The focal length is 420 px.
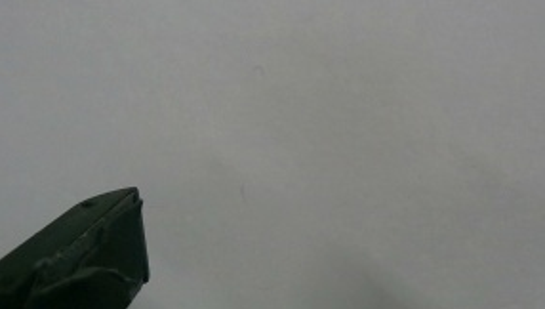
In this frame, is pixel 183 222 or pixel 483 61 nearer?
pixel 183 222

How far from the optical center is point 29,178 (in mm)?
170

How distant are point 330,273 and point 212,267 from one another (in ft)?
0.14

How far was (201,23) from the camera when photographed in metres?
0.20

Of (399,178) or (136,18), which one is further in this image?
(136,18)

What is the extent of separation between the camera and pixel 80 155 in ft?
0.57

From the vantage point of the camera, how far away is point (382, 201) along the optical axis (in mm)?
154

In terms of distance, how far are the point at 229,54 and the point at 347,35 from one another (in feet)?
0.18

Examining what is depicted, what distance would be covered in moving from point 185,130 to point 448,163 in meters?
0.11

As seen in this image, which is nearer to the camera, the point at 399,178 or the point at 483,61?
the point at 399,178

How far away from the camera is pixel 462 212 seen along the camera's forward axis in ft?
0.49

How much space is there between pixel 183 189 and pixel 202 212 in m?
0.01

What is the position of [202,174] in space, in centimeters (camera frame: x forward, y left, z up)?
(16.5, 2.7, -0.8)

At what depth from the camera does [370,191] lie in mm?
156

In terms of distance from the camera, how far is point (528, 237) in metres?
0.14

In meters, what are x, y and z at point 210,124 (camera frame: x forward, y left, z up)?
(0.175, 0.025, 0.012)

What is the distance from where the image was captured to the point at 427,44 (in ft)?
0.61

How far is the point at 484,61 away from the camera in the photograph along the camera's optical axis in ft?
0.59

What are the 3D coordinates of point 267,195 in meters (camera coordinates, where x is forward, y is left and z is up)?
(0.159, 0.001, -0.016)

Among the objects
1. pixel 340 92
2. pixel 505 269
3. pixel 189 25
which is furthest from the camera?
pixel 189 25

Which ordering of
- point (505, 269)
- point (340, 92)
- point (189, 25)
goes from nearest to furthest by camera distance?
point (505, 269) < point (340, 92) < point (189, 25)

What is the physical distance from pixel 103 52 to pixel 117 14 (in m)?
0.02

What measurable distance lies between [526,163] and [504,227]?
1.20 inches
